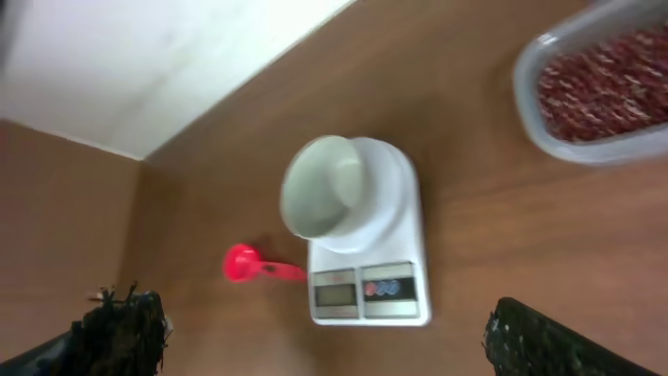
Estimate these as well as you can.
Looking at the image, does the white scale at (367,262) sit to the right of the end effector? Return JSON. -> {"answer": true}
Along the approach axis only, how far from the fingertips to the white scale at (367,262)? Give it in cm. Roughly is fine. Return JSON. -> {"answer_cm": 24}
